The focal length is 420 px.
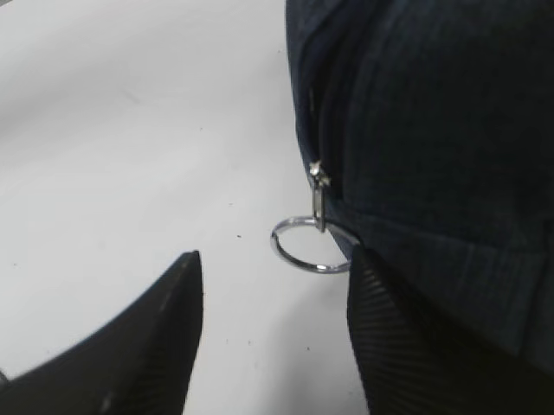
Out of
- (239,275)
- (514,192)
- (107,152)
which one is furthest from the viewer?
(107,152)

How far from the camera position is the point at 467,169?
90 millimetres

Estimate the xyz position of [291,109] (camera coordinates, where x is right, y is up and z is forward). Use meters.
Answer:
(0.008, 0.057, 0.293)

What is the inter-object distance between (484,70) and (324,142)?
0.039 m

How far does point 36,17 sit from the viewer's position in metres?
0.493

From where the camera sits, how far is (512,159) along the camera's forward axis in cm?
8.5

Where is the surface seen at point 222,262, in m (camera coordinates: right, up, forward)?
(-0.029, -0.037, 0.221)

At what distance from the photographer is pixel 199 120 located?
306mm

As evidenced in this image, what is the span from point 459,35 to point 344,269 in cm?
14.4

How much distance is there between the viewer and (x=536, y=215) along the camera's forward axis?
9.4 centimetres

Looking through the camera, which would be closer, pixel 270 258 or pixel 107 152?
pixel 270 258

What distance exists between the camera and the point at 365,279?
4.03 inches

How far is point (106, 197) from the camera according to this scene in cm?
27.2

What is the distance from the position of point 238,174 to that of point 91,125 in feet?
0.465

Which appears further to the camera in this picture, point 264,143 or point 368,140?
point 264,143

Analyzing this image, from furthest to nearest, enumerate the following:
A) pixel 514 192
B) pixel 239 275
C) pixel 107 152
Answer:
pixel 107 152
pixel 239 275
pixel 514 192

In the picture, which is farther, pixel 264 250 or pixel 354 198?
pixel 264 250

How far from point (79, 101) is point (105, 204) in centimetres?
13.2

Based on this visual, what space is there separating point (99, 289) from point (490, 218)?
7.74 inches

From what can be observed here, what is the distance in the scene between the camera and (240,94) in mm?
317

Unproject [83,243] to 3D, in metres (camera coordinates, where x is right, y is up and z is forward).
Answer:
(-0.114, -0.030, 0.249)

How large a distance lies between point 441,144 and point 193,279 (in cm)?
6.6

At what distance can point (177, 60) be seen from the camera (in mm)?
368
